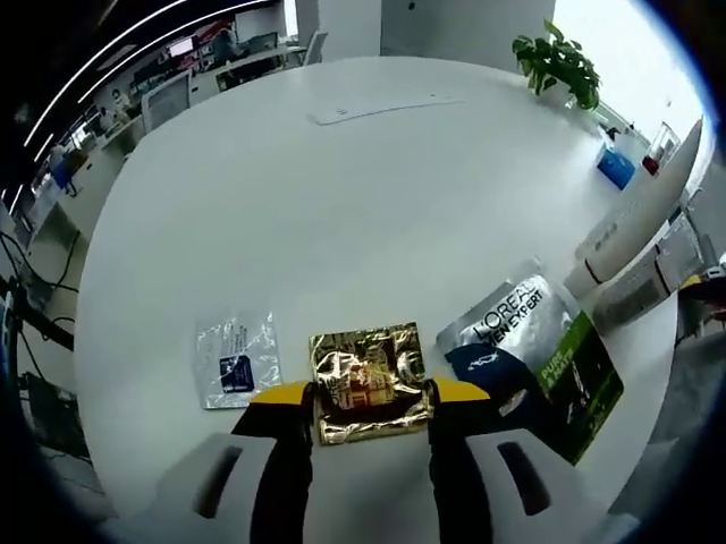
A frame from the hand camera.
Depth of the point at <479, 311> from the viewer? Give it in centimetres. about 14.3 cm
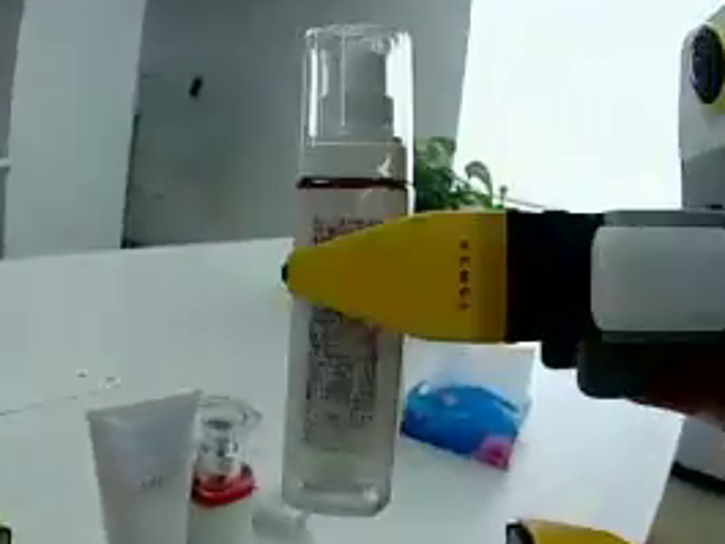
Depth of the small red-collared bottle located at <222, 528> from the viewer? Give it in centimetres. about 29.5 cm
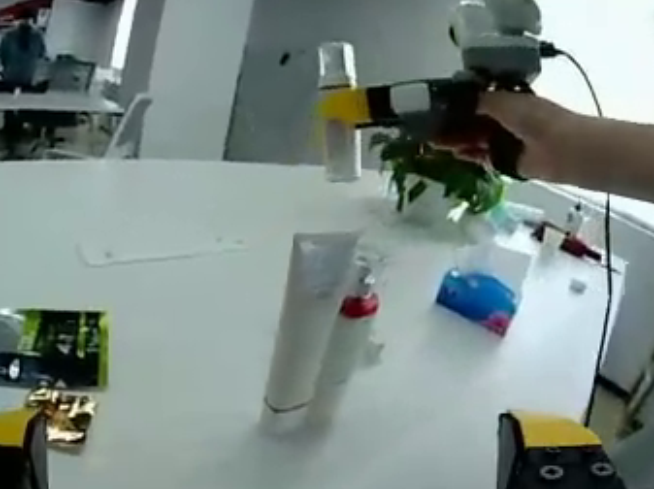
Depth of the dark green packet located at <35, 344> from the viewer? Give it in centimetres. about 32.5 cm
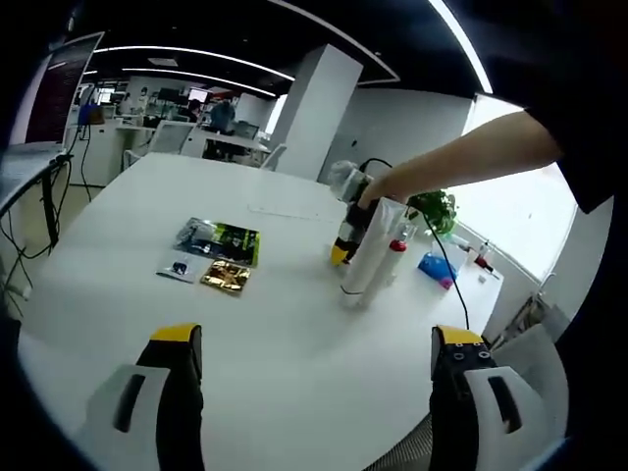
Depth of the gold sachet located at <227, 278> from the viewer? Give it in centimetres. about 28.8 cm
